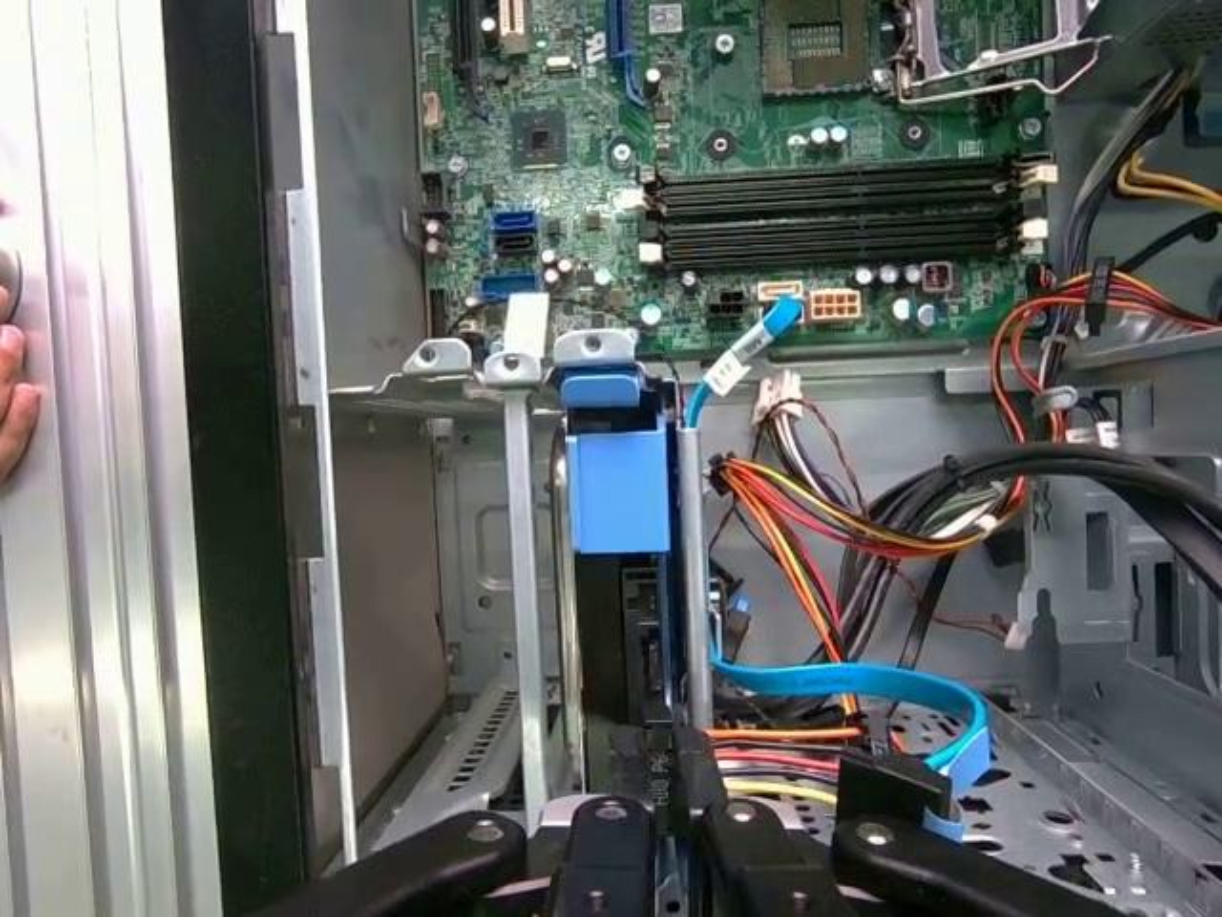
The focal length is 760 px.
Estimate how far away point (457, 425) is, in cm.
32.0
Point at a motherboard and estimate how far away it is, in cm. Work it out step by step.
Position in the image: (663, 163)
Edges: (422, 178), (1053, 178)
Apparent size = 1053 − 422 = 631 px
True size ≈ 23.6 cm
Depth = focal length × true size / apparent size = 760 × 23.6 / 631 = 28.4 cm
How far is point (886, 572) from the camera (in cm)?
25.9
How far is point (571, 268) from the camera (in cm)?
29.4
